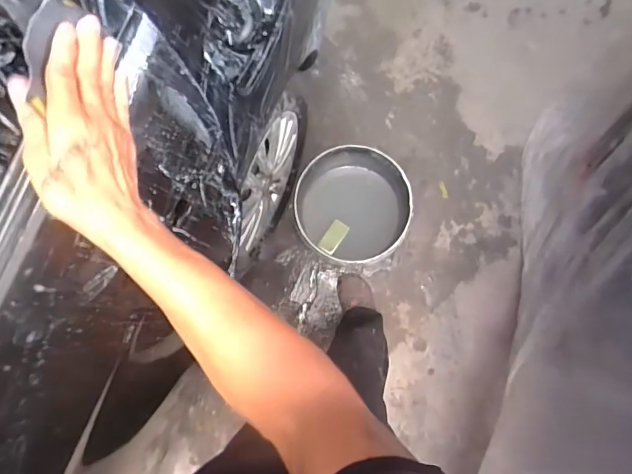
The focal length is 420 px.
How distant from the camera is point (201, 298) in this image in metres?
0.36

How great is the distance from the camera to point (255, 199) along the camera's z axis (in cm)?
108.5

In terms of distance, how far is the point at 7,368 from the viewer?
0.41 m

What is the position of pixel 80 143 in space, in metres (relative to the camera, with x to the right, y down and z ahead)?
(-0.185, -0.074, 0.337)

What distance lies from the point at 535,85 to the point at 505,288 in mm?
740

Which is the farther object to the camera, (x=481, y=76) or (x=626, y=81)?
(x=481, y=76)

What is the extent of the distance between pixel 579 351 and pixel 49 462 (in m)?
0.92

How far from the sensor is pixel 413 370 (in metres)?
1.34

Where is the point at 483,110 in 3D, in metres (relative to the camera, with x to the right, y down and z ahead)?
(0.624, -0.471, 1.517)

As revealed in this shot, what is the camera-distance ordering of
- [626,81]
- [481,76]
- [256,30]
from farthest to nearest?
[481,76]
[626,81]
[256,30]

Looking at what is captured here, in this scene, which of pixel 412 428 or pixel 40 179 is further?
pixel 412 428

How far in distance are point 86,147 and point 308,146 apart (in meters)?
1.19

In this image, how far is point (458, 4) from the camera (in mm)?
1587

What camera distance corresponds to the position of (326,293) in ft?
4.45

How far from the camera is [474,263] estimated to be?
136.5 centimetres

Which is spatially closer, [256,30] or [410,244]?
[256,30]

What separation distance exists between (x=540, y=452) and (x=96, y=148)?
92.6cm

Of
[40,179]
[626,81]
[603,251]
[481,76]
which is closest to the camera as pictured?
[40,179]

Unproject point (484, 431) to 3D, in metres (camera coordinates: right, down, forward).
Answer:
(0.500, 0.574, 1.206)

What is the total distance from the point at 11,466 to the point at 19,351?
127 millimetres

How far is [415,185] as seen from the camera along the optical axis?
4.645 feet

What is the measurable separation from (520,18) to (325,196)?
1.04m

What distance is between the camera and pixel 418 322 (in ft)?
4.42
